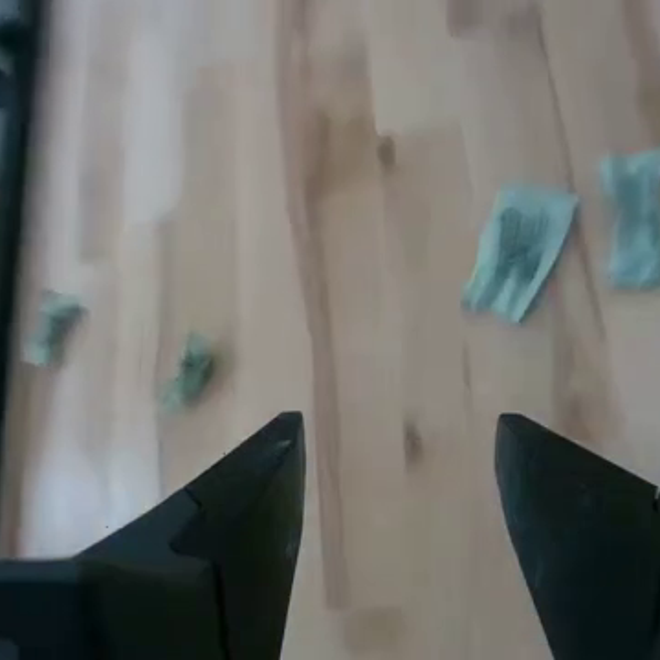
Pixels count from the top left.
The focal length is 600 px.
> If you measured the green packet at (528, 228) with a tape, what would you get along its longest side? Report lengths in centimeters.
5.9 centimeters
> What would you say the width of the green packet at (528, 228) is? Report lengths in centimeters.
3.3 centimeters
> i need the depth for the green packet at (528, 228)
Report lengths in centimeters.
25.1 centimeters
